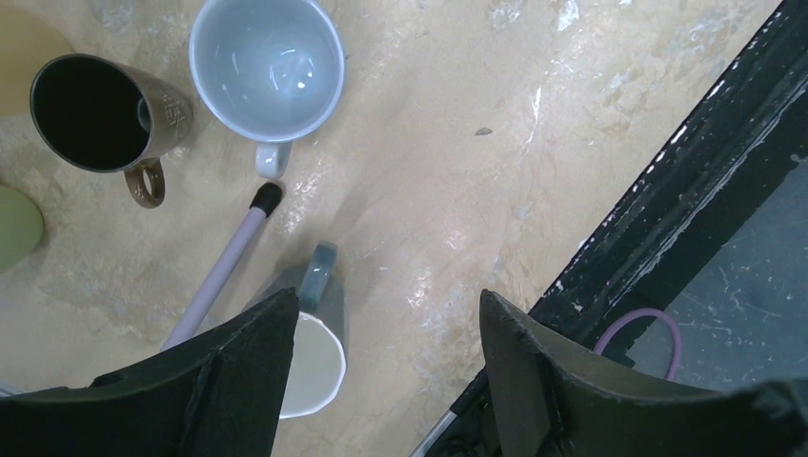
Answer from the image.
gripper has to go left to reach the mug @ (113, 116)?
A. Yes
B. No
A
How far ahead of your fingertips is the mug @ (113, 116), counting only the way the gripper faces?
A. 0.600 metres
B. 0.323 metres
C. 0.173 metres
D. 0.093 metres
C
